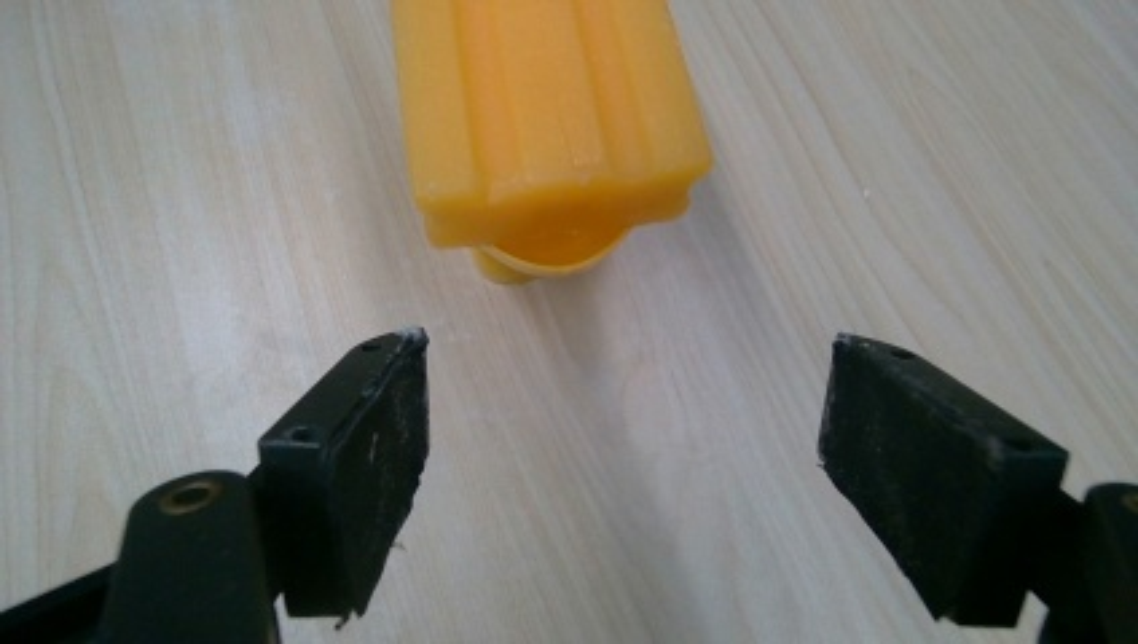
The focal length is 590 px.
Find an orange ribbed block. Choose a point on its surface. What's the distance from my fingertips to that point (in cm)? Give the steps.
Where the fingertips would meet: pixel (614, 355), depth ≈ 11.2 cm
Orange ribbed block: pixel (559, 154), depth ≈ 13.4 cm
Ahead = object depth - fingertip depth = 13.4 - 11.2 = 2.2 cm
Right of the fingertips ≈ -1.1 cm
Down from the fingertips ≈ -4.5 cm
Distance = sqrt(ahead^2 + right^2 + down^2) = sqrt(2.2^2 + (-1.1)^2 + (-4.5)^2) = 5.1 cm
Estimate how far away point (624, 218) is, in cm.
15.1
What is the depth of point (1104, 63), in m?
0.271
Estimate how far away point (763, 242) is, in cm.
22.9
